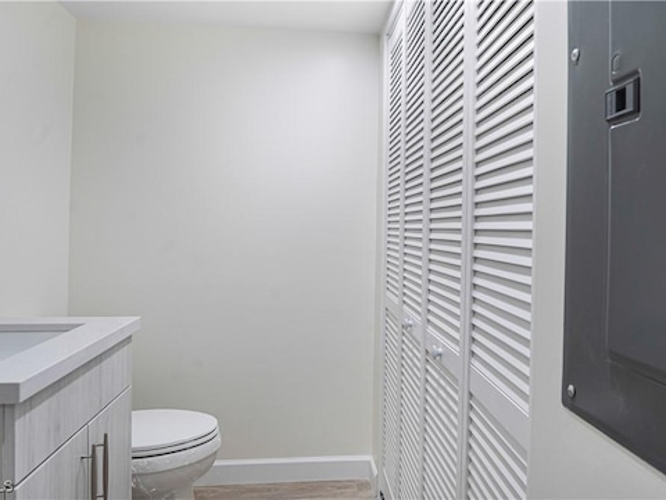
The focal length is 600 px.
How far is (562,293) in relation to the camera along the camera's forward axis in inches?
28.2

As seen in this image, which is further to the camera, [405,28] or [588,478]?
[405,28]

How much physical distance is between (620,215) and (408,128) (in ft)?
4.92

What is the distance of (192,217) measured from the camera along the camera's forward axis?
2.77 metres

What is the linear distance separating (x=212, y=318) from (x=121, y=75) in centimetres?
116

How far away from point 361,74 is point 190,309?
1.34m

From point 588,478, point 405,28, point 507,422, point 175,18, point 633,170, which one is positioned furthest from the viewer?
point 175,18

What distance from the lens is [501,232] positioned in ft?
3.51

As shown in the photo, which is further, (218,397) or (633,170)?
(218,397)

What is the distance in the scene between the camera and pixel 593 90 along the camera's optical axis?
1.99ft

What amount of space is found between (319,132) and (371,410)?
1337mm

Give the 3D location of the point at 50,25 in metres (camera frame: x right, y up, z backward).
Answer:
(-1.12, 0.90, -2.48)

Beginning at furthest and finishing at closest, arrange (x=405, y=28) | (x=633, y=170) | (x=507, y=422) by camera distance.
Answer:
(x=405, y=28) > (x=507, y=422) > (x=633, y=170)

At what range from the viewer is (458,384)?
1.32m

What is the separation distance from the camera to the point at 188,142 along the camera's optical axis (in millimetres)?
2757

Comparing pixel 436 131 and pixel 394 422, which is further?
pixel 394 422

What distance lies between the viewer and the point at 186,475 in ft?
7.04

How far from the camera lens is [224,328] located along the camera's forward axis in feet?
9.17

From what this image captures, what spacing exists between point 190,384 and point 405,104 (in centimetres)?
161

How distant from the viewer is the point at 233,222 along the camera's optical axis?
278 centimetres

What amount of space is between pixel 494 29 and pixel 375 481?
83.5 inches

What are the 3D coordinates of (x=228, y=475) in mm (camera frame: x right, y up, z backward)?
(-479, -1038, -2796)

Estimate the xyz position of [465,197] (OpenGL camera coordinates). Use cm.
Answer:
(28, 11, -127)
